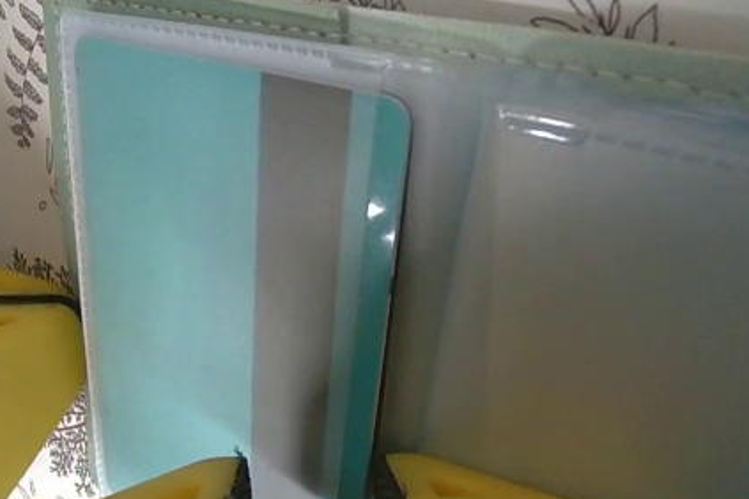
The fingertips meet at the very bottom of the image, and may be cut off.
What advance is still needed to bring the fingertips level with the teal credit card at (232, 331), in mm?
Estimated 13 millimeters.
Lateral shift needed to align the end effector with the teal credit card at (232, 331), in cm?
For the teal credit card at (232, 331): 1.2 centimeters left.
